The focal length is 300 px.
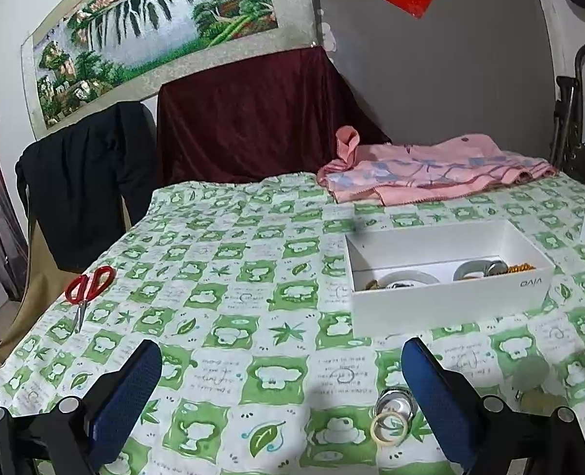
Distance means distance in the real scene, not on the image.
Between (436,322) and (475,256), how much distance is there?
12.1cm

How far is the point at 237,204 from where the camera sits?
0.53 meters

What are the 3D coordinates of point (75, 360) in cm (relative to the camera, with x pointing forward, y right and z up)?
(22.6, -22.2, -12.2)

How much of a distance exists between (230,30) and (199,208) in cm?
52.8

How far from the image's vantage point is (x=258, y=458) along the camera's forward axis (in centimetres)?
14.1

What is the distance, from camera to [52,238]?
748 mm

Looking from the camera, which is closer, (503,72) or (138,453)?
(138,453)

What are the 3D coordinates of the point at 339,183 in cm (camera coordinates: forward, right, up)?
(52.4, 8.4, 9.7)

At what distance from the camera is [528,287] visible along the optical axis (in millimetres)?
189

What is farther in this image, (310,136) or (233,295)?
(310,136)

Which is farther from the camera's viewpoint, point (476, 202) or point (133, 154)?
point (133, 154)

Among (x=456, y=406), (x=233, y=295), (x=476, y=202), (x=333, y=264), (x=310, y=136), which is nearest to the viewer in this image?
(x=456, y=406)

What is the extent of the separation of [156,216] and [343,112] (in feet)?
1.53

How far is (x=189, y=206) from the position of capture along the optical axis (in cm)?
61.0

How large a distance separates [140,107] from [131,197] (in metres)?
0.28

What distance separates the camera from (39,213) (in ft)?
2.35

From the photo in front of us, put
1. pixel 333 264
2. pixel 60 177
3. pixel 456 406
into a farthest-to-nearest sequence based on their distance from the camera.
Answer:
pixel 60 177
pixel 333 264
pixel 456 406

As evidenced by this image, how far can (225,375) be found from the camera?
0.669 ft

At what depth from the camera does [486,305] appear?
20.0 cm

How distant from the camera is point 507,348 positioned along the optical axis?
0.17 m

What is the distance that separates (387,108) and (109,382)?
86.5cm

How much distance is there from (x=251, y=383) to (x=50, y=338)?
0.893 ft

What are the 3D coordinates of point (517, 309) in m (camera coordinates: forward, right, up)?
(0.199, 0.196, -0.058)
